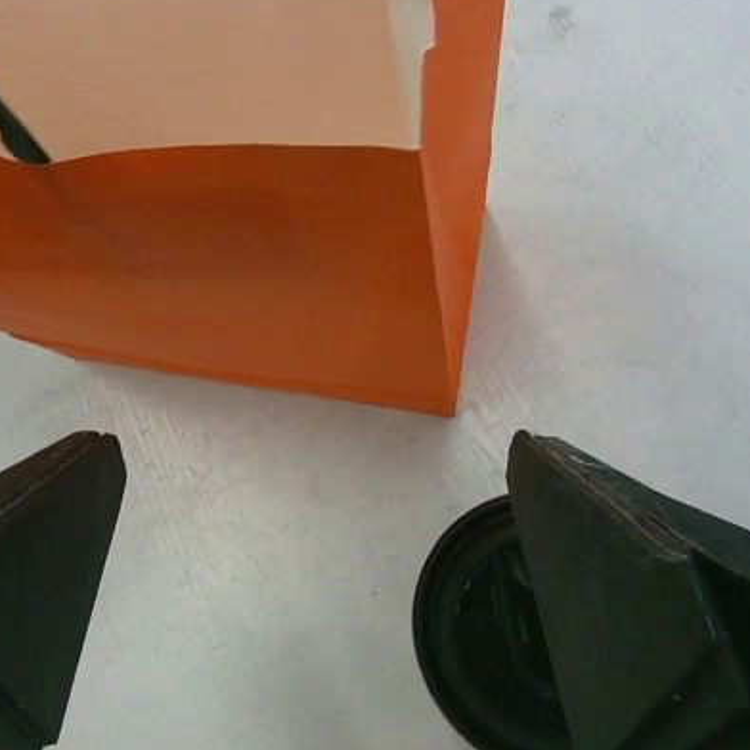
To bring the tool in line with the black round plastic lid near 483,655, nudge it right.
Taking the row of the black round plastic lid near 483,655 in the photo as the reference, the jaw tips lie above it.
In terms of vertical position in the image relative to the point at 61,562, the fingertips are further up.
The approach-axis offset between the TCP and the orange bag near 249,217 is 2.3 centimetres.
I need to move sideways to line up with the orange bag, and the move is 0.9 centimetres to the left.
